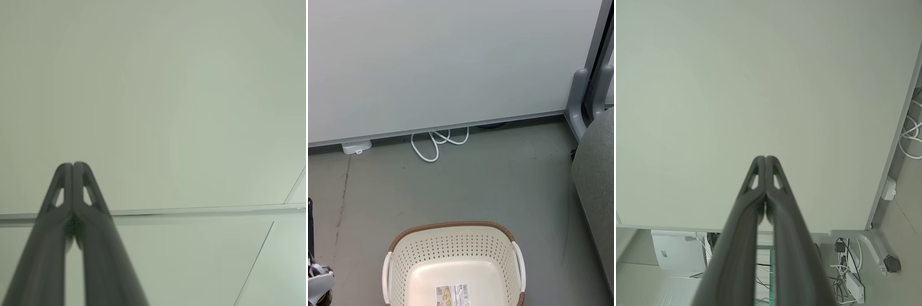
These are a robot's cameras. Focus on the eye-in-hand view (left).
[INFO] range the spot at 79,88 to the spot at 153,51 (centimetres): 19.3
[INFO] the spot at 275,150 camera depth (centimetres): 90.3
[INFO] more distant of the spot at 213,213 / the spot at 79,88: spot at 213,213
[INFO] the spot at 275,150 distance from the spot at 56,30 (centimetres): 70.7
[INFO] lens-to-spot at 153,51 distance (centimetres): 64.3
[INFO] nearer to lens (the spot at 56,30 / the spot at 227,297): spot at 56,30
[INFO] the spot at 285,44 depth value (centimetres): 71.2
